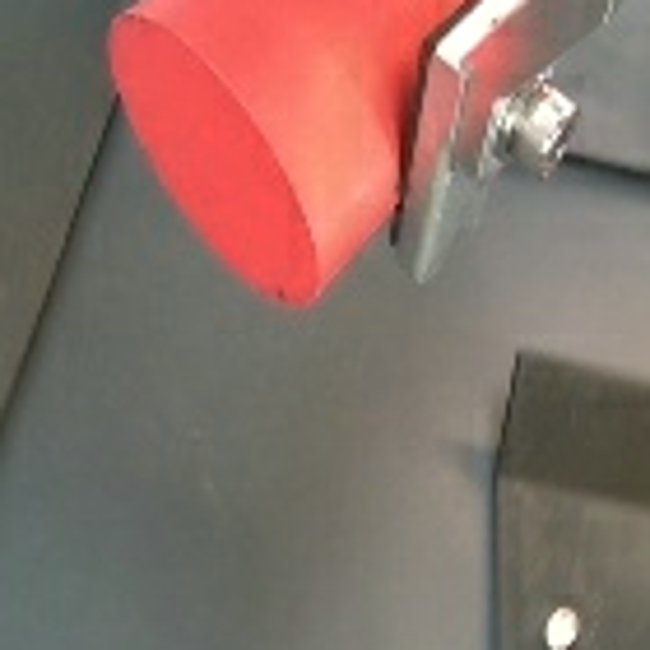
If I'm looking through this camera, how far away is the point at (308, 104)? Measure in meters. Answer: ~0.120 m
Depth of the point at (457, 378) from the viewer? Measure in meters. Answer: ~0.337 m
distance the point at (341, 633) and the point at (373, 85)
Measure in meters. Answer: ~0.196 m
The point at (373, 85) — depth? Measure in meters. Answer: ~0.127 m
